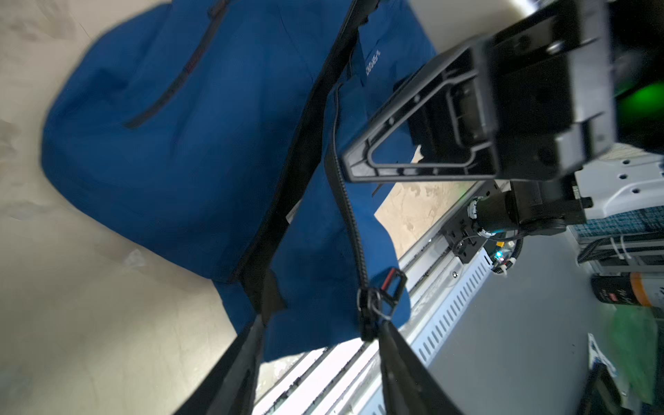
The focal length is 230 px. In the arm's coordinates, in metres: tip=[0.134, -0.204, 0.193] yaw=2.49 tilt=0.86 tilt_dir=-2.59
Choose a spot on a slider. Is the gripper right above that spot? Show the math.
Slider: pixel (370, 309)
Where the gripper would land: (252, 303)
Error right in the picture ≈ 0.018 m
Error up in the picture ≈ 0.009 m (as if seen from straight overhead; perspective puts the point's pixel below the landing spot)
Picture right, in the arm's axes = (cos(yaw), sin(yaw)) = (cos(2.49), sin(2.49)) = (-0.795, 0.606)
Picture up, in the arm's axes = (-sin(yaw), cos(yaw)) = (-0.606, -0.795)
Move = error right × picture right + error up × picture up = 0.018 × (-0.795, 0.606) + 0.009 × (-0.606, -0.795) = (-0.020, 0.004) m
Target = tip + move = (0.134, -0.204) + (-0.020, 0.004) = (0.114, -0.200) m
Length of the move = √((-0.020)² + 0.004²) = 0.02040 m
Lined up (within 0.02 m)? 0.02040 ≥ 0.02, so no
